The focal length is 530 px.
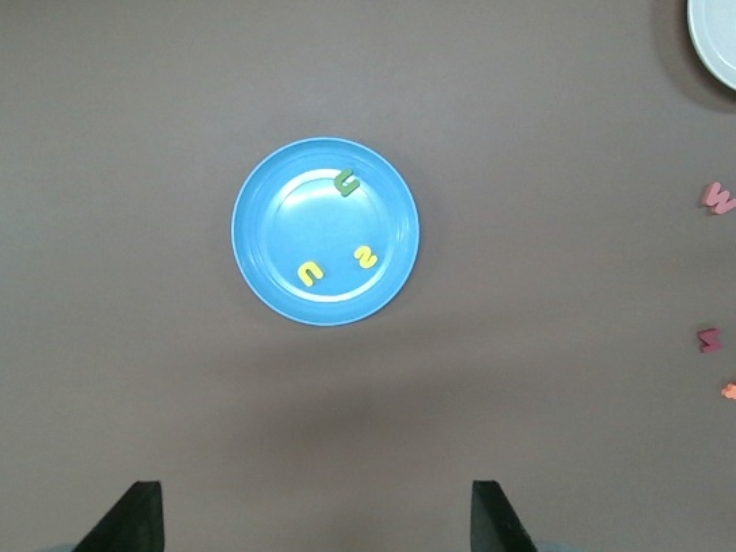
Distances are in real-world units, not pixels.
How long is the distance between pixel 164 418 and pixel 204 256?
0.643 feet

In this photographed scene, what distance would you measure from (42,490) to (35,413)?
0.316 feet

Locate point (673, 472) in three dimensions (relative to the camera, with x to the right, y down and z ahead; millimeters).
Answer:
(360, 233, 617)

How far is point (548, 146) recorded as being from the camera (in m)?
0.572

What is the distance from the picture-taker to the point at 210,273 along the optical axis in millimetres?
577

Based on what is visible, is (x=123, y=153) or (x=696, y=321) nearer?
(x=123, y=153)

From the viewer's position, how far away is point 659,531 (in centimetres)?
62.4

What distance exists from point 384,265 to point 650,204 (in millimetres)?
298

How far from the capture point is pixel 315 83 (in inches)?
21.97

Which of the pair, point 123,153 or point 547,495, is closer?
point 123,153

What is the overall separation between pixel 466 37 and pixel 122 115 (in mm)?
373

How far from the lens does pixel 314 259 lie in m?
0.571

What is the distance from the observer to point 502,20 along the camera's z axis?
1.825 ft

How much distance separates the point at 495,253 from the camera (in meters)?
0.583

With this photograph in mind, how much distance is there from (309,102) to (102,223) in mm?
263

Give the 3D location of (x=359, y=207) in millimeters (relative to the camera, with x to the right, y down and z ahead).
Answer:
(-10, -73, 568)

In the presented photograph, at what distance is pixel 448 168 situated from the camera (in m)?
0.572

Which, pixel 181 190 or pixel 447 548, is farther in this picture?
pixel 447 548

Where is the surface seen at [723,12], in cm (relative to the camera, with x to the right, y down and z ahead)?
(36.4, -27.0, 55.6)

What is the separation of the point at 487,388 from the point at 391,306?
14.6cm

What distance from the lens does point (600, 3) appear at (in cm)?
55.8
